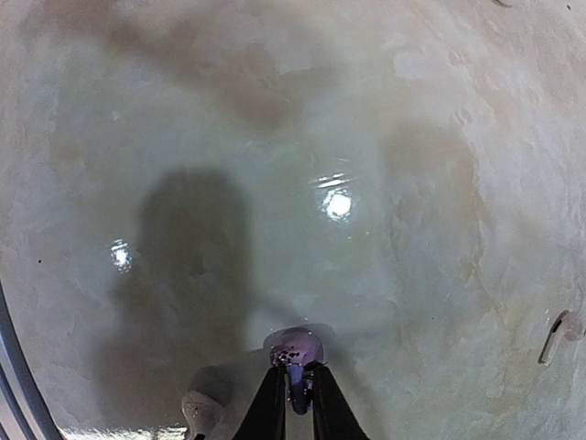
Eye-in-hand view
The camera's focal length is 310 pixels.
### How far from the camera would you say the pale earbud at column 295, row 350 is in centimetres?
I'd say 9.8 centimeters.

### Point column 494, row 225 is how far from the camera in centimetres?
I'd say 11.3 centimeters.

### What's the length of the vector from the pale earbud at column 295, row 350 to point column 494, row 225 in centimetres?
Approximately 9.5 centimeters.

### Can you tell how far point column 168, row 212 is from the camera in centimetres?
Around 10.4 centimeters.

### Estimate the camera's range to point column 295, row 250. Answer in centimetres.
Its depth is about 10.7 centimeters.

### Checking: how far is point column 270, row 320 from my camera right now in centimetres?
It's roughly 10.6 centimeters from the lens.

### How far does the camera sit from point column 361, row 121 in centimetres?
10.9 centimeters.

